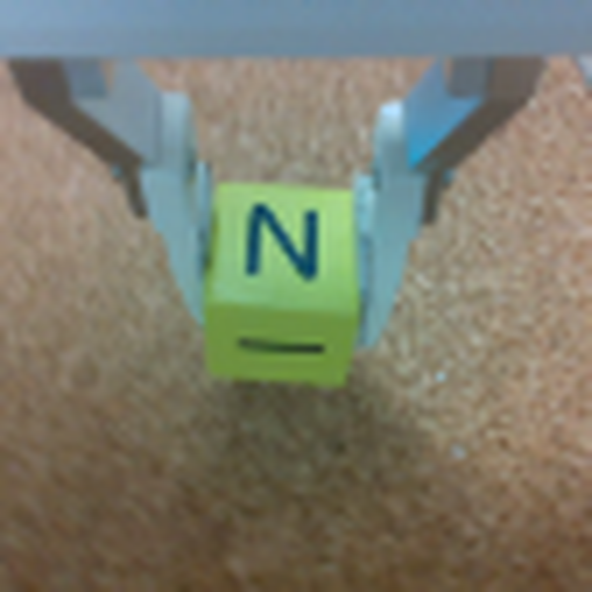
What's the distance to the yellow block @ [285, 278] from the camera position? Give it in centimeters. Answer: approx. 17.1 cm
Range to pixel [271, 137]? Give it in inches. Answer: approx. 10.8 in
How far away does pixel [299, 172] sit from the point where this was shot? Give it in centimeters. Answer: approx. 26.4 cm
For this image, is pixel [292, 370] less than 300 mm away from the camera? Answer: yes
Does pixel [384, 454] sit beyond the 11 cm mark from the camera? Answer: yes
